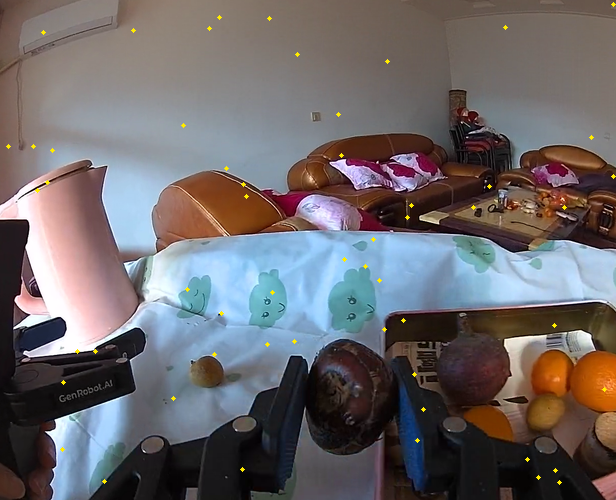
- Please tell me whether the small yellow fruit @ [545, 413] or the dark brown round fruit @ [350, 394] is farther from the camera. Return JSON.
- {"estimate": "small yellow fruit"}
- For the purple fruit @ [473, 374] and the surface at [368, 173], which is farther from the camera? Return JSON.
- {"estimate": "surface at [368, 173]"}
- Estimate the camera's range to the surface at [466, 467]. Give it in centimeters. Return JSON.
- {"estimate_cm": 4.9}
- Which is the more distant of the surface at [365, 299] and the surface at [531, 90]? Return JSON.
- {"estimate": "surface at [531, 90]"}
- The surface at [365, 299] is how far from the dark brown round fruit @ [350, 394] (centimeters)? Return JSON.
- {"estimate_cm": 18.6}
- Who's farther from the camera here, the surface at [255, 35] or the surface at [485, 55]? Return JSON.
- {"estimate": "surface at [485, 55]"}
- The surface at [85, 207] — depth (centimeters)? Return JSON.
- {"estimate_cm": 30.9}
